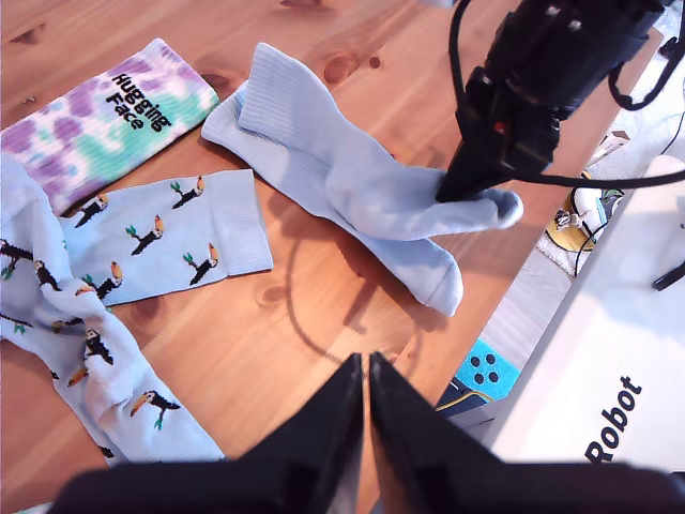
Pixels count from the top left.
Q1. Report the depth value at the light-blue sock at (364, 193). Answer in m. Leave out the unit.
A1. 0.351

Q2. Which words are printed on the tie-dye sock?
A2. Hugging Face

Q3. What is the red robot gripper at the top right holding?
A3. The gripper is black, not red; it holds a plain light-blue sock.

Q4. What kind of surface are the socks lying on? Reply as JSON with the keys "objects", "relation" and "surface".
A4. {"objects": "socks", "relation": "on", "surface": "wooden table"}

